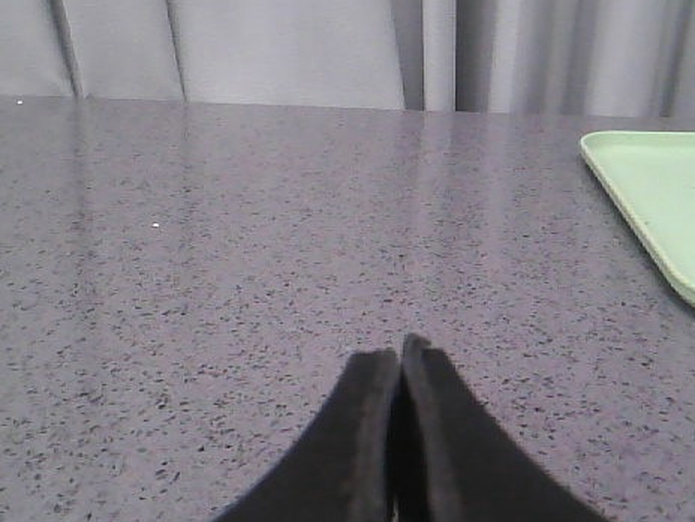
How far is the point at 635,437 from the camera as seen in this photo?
238 millimetres

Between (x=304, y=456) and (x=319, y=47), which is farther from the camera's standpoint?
(x=319, y=47)

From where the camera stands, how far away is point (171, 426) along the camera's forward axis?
0.816 feet

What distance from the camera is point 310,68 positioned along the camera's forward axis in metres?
0.627

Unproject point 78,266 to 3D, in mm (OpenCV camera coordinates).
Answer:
(-126, 2, 358)

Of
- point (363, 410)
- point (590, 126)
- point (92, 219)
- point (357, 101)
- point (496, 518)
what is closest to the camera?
point (496, 518)

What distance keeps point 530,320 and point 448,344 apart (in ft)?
0.135

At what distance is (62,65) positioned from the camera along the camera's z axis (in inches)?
25.57

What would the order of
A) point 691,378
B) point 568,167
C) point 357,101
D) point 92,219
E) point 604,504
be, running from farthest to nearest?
point 357,101
point 568,167
point 92,219
point 691,378
point 604,504

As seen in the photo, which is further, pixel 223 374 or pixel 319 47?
pixel 319 47

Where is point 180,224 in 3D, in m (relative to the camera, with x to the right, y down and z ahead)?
(-0.090, -0.020, 0.403)

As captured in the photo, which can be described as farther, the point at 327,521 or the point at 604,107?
the point at 604,107

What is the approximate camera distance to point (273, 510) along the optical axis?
7.4cm

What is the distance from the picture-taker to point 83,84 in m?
0.652

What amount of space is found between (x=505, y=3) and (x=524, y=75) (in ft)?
0.211

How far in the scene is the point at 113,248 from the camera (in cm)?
37.6

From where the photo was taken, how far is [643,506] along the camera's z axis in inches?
8.32

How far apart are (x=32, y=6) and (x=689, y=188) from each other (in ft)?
1.754

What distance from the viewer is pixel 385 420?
3.83 inches

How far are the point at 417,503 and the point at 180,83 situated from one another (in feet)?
1.994

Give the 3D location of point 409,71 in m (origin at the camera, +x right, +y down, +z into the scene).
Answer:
(0.054, -0.164, 0.626)

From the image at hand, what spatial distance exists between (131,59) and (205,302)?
15.21 inches

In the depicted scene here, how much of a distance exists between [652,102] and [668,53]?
43 millimetres
